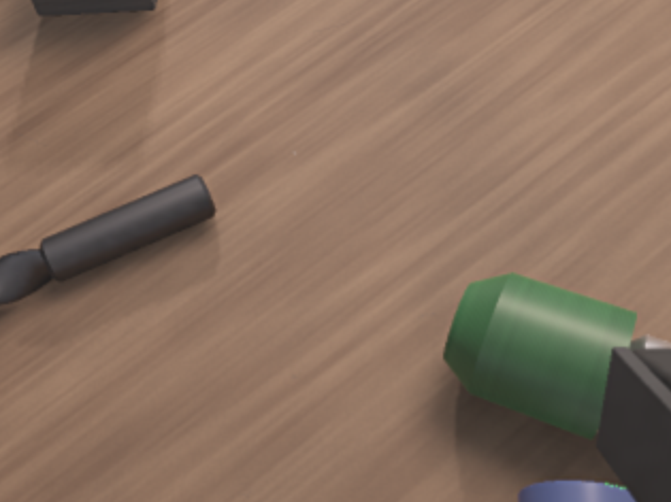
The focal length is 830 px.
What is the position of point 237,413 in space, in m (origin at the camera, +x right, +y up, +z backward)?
(-0.021, -0.035, -0.178)

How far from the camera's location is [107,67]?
23.7 centimetres

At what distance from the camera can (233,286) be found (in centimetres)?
19.5

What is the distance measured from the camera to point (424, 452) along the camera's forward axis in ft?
0.562

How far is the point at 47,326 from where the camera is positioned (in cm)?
19.3

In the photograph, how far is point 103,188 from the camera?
21.3 cm

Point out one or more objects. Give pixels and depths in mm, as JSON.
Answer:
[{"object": "plug", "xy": [542, 349], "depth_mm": 155}]

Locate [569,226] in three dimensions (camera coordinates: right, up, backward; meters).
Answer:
(0.053, 0.006, -0.197)

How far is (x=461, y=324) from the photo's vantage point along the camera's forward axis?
0.532 feet

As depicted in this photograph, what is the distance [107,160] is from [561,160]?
4.56 inches

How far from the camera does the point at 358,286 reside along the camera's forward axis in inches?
7.58

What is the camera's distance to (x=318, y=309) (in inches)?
7.48

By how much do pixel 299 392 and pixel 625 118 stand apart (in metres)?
0.106
